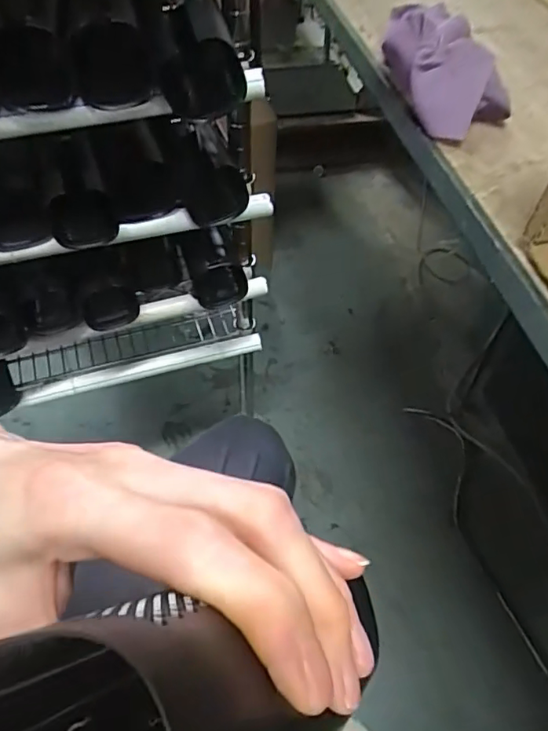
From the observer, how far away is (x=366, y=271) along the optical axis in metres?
1.310

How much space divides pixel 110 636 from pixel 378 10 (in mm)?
745

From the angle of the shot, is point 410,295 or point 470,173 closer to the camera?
point 470,173

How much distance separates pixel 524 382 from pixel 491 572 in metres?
0.383

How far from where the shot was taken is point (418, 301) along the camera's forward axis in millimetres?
1291

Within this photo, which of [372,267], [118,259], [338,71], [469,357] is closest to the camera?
[118,259]

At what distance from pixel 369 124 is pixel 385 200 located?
0.227m

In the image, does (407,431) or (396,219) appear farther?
(396,219)

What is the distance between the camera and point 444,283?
1.311 m

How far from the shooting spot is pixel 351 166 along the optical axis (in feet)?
5.429

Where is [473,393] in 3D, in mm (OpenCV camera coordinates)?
(418, 59, 1126)

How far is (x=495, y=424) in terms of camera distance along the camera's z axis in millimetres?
1050

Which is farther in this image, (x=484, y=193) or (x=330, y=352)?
(x=330, y=352)

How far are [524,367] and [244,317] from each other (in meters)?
0.647

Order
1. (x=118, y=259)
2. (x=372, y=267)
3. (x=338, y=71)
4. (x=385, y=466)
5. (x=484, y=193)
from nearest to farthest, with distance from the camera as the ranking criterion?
(x=484, y=193) < (x=118, y=259) < (x=385, y=466) < (x=372, y=267) < (x=338, y=71)

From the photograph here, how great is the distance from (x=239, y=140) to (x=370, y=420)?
0.703 m

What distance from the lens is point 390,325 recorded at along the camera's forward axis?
1.253 meters

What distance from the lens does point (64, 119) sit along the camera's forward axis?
1.524 ft

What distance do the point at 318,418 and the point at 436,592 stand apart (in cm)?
39.5

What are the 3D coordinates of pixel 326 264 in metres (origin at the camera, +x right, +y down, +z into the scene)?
(0.130, -0.252, 1.339)

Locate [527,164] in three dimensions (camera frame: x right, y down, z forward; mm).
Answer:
(201, -159, 430)

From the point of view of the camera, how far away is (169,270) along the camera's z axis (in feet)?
2.176

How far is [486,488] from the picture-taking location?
3.154ft
